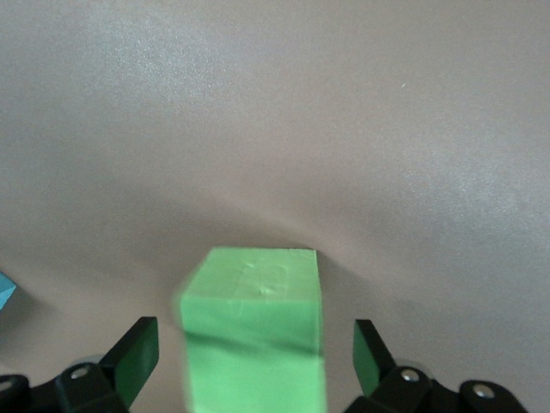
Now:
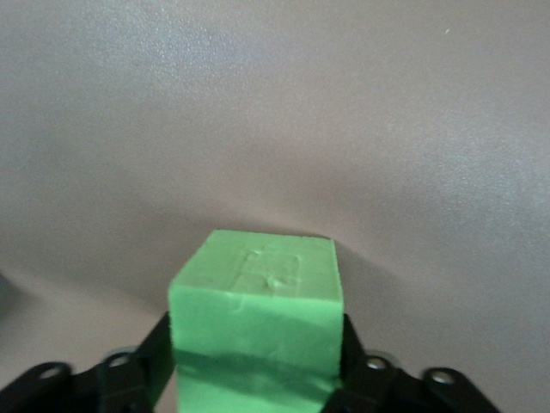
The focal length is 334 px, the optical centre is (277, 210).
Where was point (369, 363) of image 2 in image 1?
on the gripper
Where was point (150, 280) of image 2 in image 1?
[153, 279]
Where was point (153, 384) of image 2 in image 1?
on the gripper
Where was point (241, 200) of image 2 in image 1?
[239, 207]
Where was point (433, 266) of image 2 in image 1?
[412, 272]
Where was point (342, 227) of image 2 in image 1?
[330, 234]
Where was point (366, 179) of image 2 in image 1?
[353, 191]
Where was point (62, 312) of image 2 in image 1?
[68, 308]
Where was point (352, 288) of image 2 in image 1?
[339, 291]
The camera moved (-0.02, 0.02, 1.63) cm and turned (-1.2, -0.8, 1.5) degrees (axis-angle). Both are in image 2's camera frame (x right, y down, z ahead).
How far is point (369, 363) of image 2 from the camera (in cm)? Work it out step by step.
Match in image 1: it moves with the camera, so can't triangulate
Depth by eye ≈ 11.1 cm
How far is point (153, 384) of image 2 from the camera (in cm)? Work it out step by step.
Match in image 1: it moves with the camera, so can't triangulate
Depth by eye ≈ 12.1 cm
